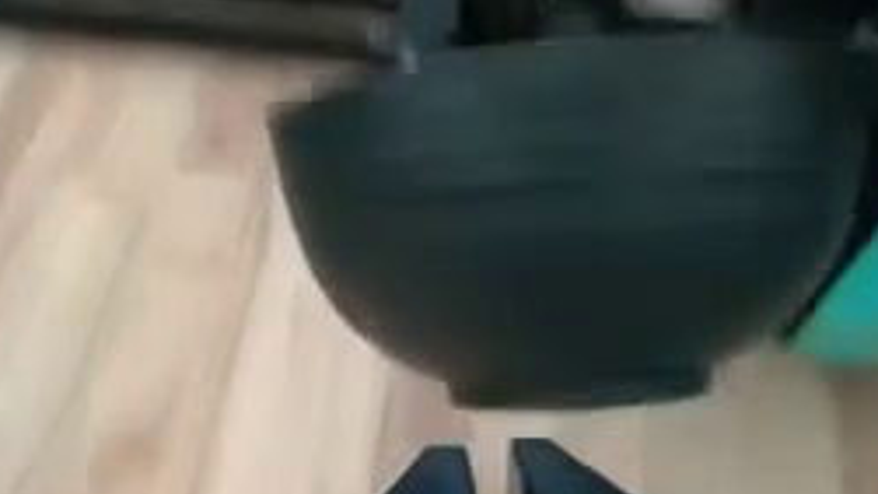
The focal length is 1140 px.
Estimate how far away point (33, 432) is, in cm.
52.5
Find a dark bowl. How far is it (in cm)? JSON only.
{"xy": [571, 197], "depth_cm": 19.9}
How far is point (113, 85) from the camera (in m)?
0.692
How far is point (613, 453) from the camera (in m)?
0.529
